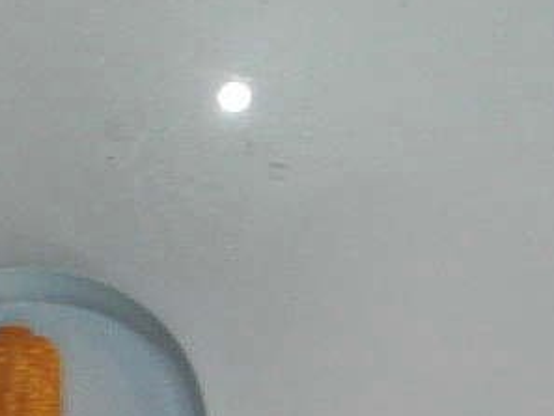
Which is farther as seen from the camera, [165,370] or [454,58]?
[454,58]

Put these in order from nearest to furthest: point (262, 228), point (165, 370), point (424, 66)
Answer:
point (165, 370) < point (262, 228) < point (424, 66)

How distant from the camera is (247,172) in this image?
1.691 ft

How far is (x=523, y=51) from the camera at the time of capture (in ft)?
1.845

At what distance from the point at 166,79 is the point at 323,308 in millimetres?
159

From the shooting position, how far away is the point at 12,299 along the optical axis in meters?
0.477

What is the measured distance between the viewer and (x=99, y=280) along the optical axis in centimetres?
47.3

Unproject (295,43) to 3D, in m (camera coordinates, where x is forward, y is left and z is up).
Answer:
(0.548, -0.011, 0.097)

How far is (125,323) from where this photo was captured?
0.477 m

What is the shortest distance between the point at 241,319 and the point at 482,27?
9.36 inches

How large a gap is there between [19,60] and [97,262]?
12.5 centimetres

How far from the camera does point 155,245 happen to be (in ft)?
1.625

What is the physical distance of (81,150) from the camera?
1.676ft

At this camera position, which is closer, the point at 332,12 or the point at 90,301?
the point at 90,301

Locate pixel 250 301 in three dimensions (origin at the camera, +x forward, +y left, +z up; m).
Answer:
(0.489, 0.014, -0.050)

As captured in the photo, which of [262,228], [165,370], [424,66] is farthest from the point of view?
[424,66]

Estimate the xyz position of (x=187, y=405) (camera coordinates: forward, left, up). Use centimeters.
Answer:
(46.6, 4.5, -10.0)

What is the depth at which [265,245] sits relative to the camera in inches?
19.73

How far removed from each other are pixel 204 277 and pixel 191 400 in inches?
2.60

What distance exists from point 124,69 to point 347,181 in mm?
141

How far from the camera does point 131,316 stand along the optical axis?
47.5cm

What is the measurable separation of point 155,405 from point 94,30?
0.217 metres
